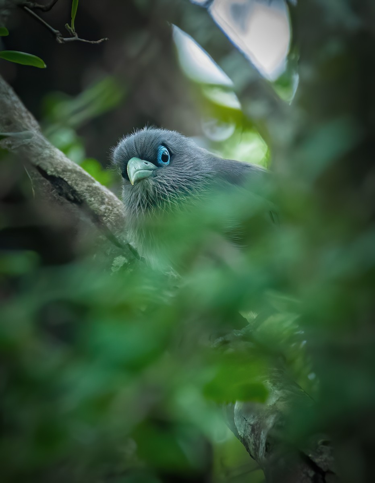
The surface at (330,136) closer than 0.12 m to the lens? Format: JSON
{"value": false}

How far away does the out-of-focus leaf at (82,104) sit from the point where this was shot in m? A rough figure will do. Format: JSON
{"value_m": 0.38}

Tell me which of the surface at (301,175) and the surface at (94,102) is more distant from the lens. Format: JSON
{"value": "surface at (94,102)"}

